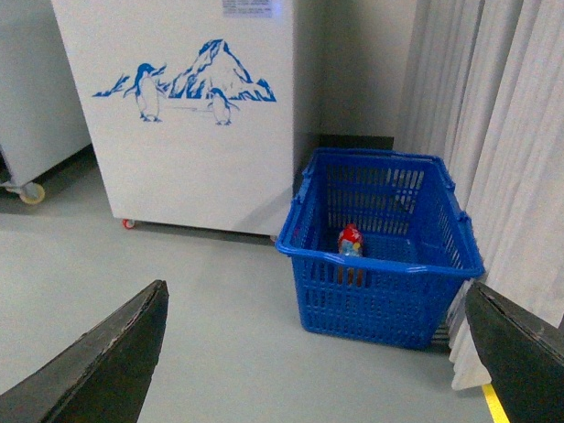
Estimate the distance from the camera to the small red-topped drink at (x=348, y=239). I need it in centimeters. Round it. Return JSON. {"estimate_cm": 93}
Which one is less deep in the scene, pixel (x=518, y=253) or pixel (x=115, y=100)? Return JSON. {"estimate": "pixel (x=518, y=253)"}
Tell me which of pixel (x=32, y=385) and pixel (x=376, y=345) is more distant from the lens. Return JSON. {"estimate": "pixel (x=376, y=345)"}
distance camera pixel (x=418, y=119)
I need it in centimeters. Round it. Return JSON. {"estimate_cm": 106}
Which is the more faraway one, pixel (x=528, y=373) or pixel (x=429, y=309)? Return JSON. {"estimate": "pixel (x=429, y=309)"}
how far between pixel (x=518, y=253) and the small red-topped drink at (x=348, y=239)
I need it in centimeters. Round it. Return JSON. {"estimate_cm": 46}
